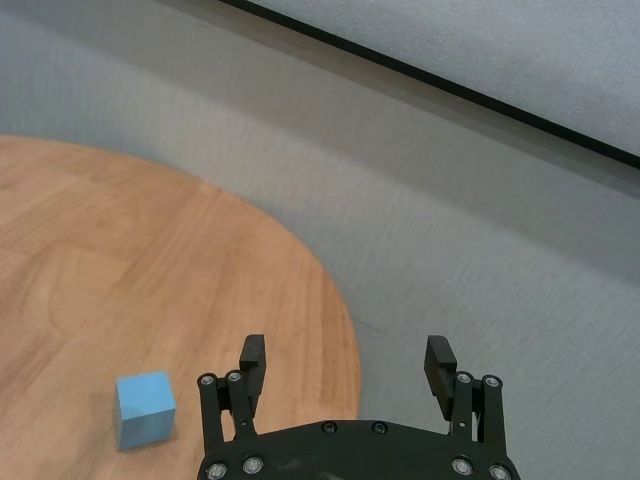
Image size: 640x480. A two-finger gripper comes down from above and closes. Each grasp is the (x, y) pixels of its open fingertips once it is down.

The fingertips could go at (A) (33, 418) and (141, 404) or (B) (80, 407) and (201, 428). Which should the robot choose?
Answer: B

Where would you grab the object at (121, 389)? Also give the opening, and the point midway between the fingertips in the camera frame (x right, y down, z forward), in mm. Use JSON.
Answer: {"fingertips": [[94, 429], [183, 407]], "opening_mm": 53, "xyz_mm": [-114, 112, 249]}

